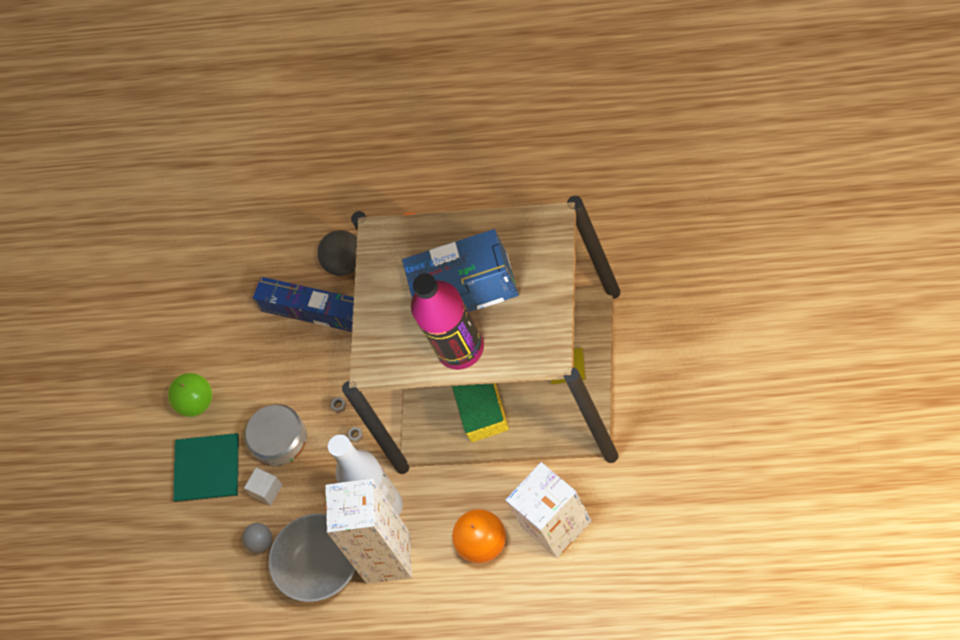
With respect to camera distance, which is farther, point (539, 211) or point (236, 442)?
point (236, 442)

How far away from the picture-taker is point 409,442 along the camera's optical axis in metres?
4.18

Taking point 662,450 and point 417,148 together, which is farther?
point 417,148

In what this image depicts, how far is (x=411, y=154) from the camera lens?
172.49 inches

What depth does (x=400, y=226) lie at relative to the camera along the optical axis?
13.128ft

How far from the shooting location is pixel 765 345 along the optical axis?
4.13 metres

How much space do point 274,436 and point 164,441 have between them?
0.591 ft

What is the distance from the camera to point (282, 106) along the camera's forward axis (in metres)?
4.46

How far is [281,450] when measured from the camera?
13.749 feet

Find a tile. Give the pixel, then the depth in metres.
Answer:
[206, 467], 4.238 metres

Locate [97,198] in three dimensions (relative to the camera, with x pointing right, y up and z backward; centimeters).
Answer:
(-57.5, 18.3, -447.0)

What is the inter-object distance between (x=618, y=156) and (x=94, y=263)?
31.44 inches

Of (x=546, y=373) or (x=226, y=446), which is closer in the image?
(x=546, y=373)

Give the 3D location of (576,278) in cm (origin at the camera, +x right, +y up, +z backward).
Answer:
(13.8, 5.9, -423.8)

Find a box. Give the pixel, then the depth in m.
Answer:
(368,531), 3.936 m

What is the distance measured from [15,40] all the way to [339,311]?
769 mm

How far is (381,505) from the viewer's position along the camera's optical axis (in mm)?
3979

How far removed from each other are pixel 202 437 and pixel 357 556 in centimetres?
36.7

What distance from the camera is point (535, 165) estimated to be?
170.39 inches
